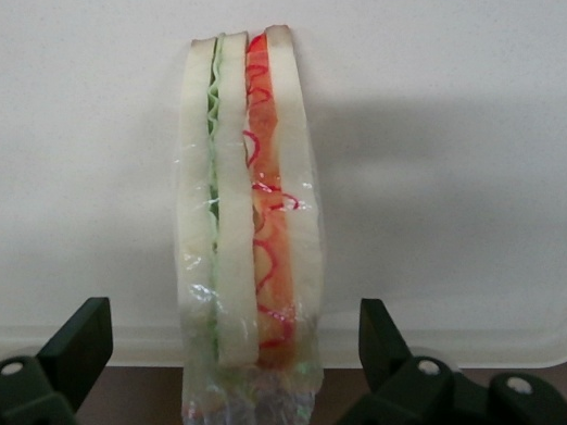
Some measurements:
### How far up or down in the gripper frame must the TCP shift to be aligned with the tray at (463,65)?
Up by 95 mm.

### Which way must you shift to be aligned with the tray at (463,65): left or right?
right

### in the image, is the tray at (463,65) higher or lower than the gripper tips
Higher.

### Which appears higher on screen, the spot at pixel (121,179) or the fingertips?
The spot at pixel (121,179).

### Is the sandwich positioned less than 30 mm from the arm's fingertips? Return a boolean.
False

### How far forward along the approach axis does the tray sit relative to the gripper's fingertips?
Approx. 54 mm.

